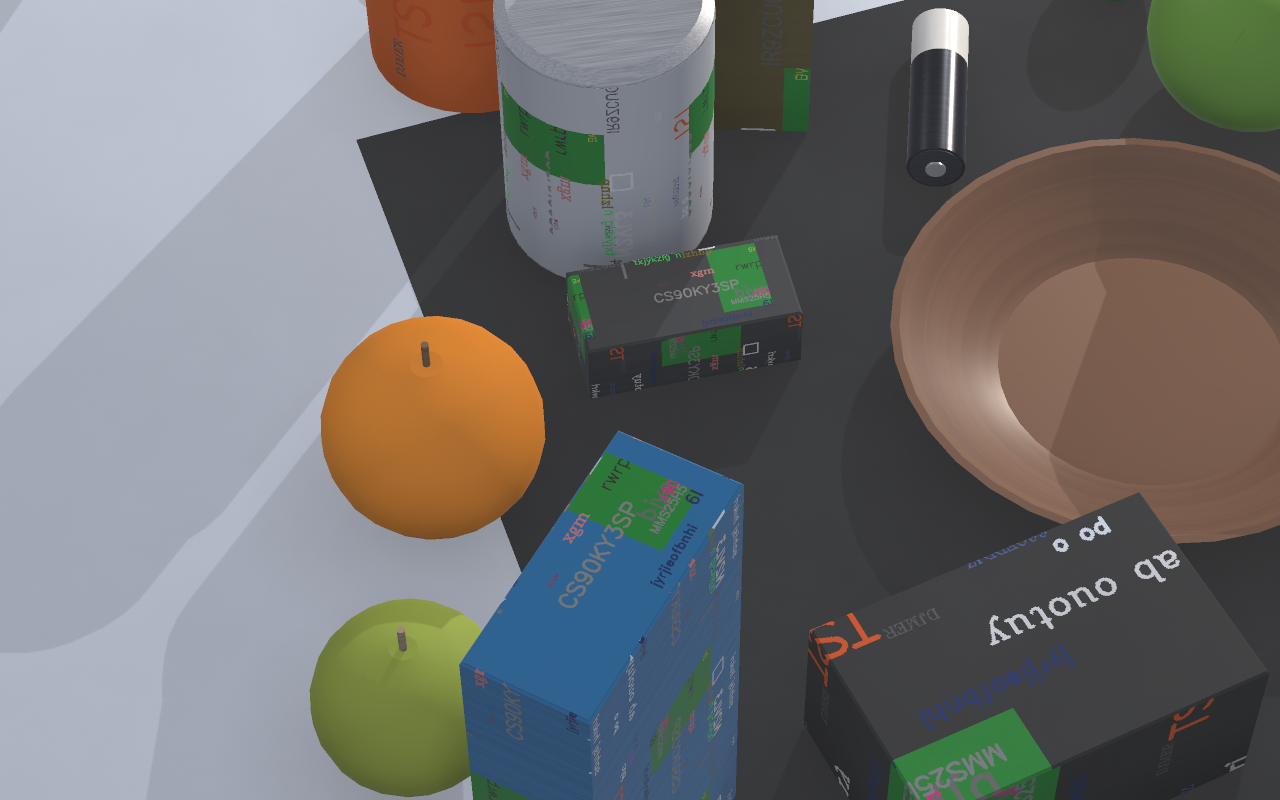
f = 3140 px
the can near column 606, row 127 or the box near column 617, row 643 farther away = The can
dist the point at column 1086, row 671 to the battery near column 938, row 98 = 27.0 centimeters
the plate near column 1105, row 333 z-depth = 108.9 centimeters
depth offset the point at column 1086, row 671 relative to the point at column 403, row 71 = -20.3 centimeters
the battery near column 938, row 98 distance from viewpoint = 113.4 centimeters
